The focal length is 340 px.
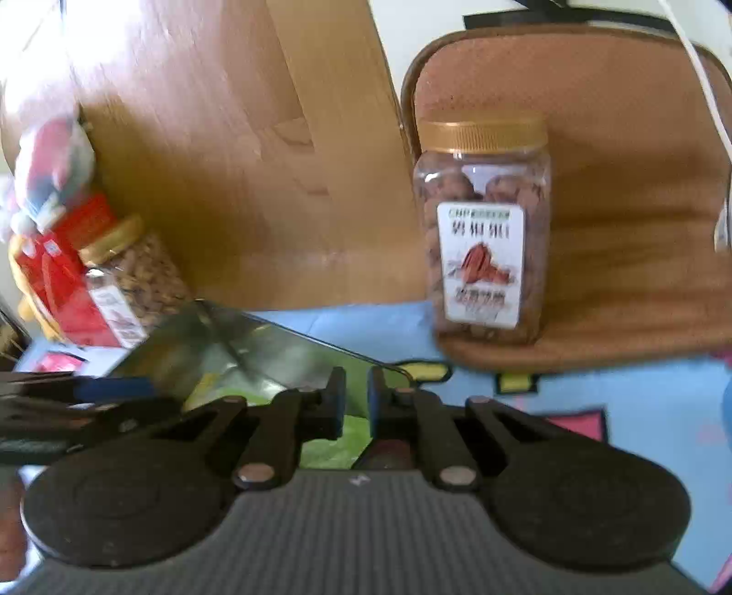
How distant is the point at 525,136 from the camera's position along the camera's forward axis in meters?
0.170

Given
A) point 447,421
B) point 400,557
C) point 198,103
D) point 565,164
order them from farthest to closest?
point 198,103
point 565,164
point 447,421
point 400,557

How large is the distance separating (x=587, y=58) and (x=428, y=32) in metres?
0.134

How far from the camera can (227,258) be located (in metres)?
0.414

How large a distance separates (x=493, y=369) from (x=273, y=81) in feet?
1.013

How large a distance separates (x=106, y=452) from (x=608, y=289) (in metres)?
0.340

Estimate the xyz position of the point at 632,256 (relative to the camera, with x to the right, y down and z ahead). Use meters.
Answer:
(0.268, -0.036, 0.252)

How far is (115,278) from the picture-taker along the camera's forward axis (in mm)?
295

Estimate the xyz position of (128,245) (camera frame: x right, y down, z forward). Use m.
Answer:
(-0.242, -0.050, 0.300)

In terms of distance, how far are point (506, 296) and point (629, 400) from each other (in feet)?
0.387

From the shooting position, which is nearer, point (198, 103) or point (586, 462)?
point (586, 462)

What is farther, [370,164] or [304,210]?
[304,210]

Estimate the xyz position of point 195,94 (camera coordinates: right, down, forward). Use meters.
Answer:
(-0.169, -0.207, 0.284)

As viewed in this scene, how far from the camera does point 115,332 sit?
0.340 meters

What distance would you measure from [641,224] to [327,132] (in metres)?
0.323

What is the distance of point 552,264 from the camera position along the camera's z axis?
280 millimetres

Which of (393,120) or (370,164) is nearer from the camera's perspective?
(393,120)

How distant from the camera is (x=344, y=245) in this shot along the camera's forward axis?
1.207ft

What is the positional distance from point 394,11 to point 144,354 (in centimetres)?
34.1

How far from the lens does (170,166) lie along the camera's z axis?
346mm

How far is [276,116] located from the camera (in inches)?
11.45

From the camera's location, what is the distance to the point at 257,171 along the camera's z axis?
333mm

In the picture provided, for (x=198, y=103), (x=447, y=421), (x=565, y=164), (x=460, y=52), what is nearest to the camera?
(x=447, y=421)
